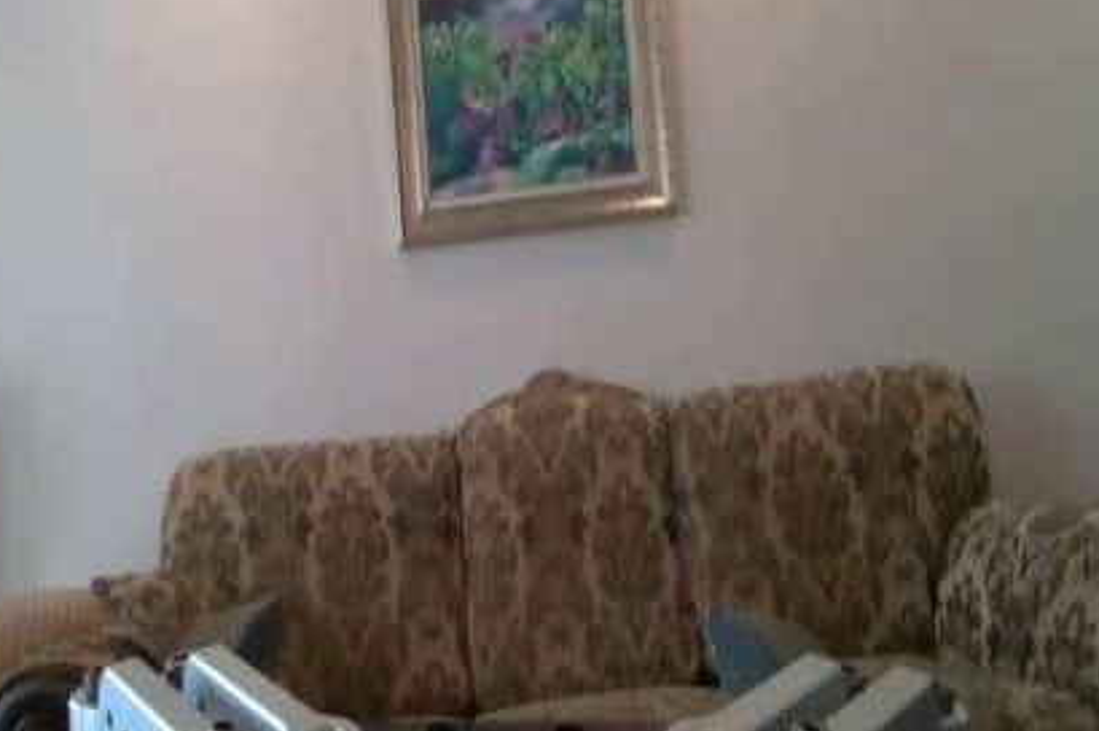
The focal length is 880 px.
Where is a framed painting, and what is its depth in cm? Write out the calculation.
Position in the image: (525, 47)
Endpoints: (397, 100), (662, 74)
Apparent size = √((662 − 397)² + (100 − 74)²) = 266 px
Physical size ≈ 78.6 cm
Depth = focal length × physical size ÷ apparent size = 880 × 78.6 ÷ 266 = 260.0 cm
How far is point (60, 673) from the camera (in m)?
1.576
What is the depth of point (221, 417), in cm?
253.1
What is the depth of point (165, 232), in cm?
260.5
